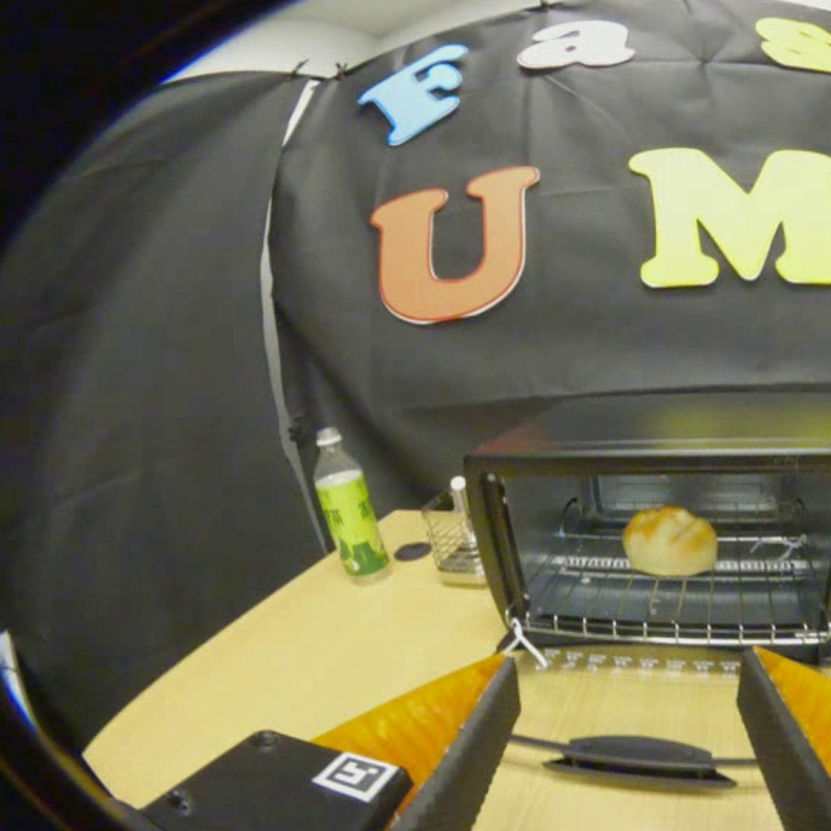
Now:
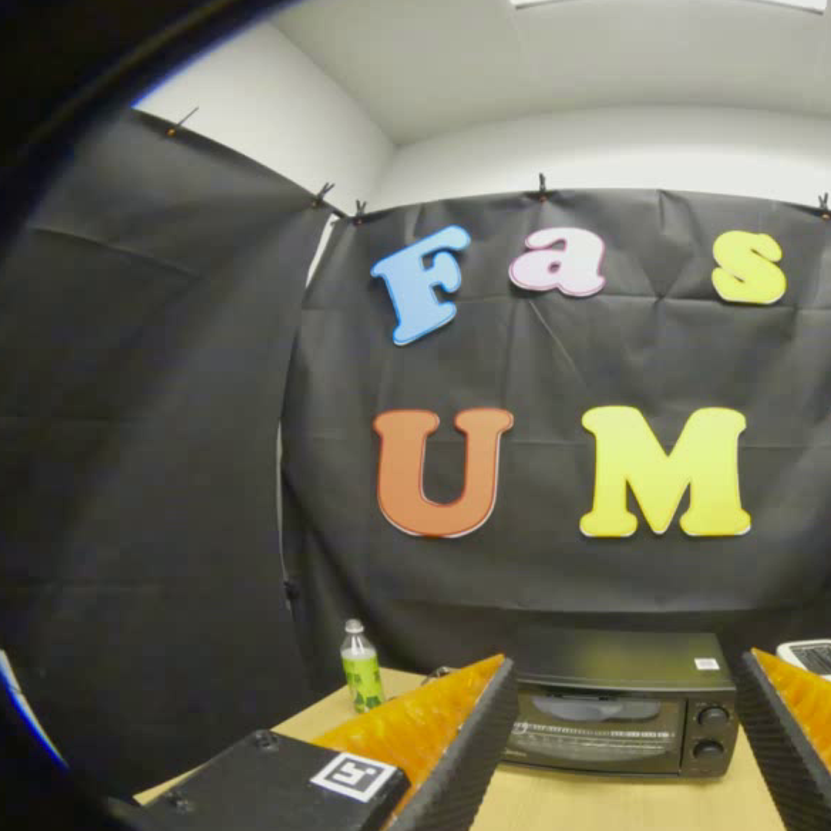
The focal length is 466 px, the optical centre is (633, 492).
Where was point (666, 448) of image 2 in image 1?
[744, 186]
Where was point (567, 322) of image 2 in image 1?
[594, 84]
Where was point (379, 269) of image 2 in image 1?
[367, 97]
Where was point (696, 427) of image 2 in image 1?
[778, 167]
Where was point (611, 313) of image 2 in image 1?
[647, 74]
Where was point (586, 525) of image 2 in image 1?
[650, 274]
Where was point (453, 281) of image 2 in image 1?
[452, 81]
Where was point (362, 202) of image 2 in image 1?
[342, 64]
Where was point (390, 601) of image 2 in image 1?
[404, 414]
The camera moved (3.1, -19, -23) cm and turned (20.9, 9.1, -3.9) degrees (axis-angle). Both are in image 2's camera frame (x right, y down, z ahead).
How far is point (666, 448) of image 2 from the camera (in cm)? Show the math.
Match in image 1: (744, 186)
Lens distortion: too large to triangulate
Depth: about 98.1 cm
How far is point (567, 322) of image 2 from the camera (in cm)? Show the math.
Match in image 1: (594, 84)
Lens distortion: too large to triangulate
Depth: about 101.8 cm
